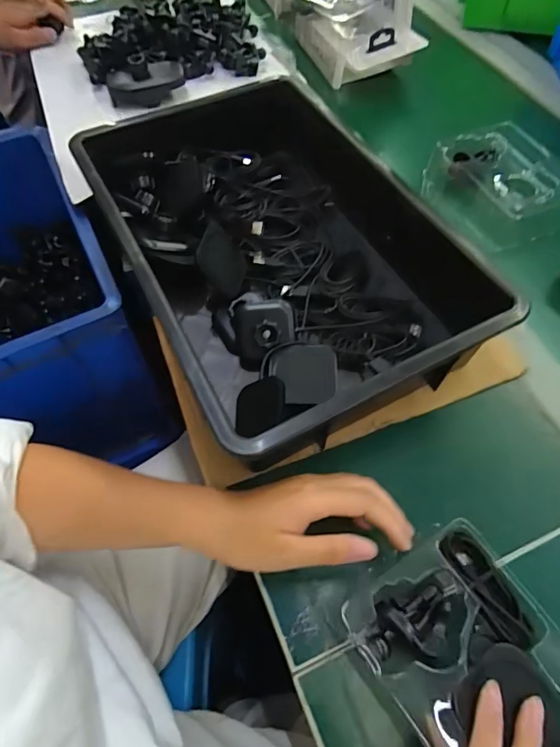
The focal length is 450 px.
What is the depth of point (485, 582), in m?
0.30
